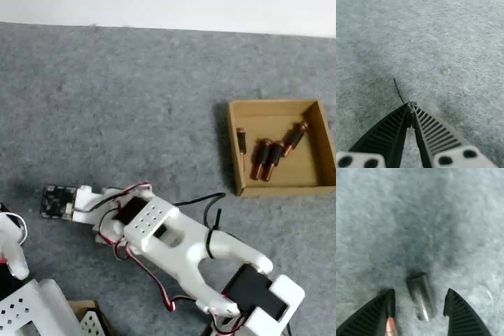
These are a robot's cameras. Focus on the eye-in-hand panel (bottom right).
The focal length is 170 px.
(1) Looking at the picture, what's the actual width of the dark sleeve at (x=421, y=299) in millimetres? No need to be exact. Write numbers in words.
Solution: Eighteen millimetres.
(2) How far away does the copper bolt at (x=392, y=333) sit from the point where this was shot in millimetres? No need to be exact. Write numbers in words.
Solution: One hundred thirty-four millimetres.
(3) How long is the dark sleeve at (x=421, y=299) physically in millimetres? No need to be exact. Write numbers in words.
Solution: Thirty-seven millimetres.
